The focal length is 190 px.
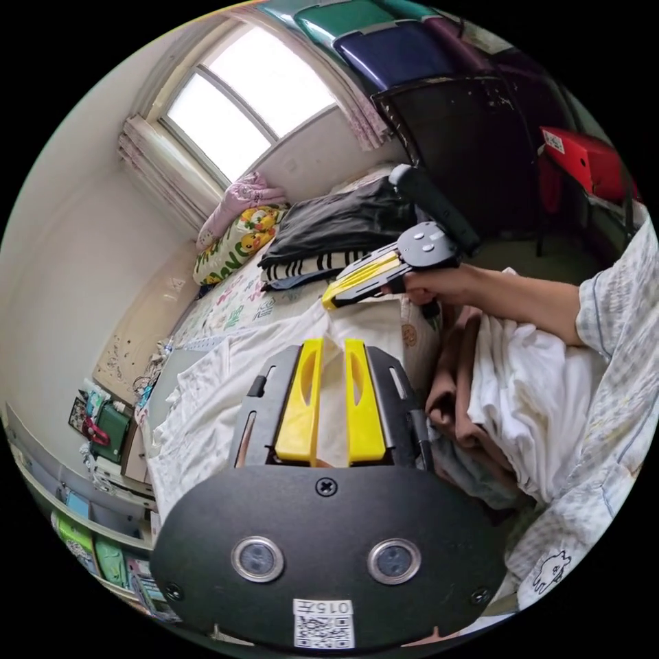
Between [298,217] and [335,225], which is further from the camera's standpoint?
[298,217]

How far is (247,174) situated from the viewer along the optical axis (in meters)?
1.544

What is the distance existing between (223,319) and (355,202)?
76.2cm

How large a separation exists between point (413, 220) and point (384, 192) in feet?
0.466

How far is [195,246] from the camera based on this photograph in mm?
2496

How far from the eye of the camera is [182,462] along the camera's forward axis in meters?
0.372

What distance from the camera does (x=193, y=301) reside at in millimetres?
2443

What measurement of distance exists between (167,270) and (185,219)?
0.814 meters

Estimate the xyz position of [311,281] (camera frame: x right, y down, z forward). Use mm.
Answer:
(-54, -155, 532)

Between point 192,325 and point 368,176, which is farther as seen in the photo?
point 192,325

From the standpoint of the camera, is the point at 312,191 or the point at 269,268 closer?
the point at 269,268

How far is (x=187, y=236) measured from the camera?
7.792 feet

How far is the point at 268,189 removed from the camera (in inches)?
60.89

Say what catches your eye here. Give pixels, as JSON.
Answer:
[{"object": "white long sleeve", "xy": [226, 384]}]

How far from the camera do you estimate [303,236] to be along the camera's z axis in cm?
49.5

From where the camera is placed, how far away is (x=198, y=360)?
0.739 m

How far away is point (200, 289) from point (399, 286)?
2730 mm

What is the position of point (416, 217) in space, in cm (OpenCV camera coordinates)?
(21.7, -29.8, 40.6)
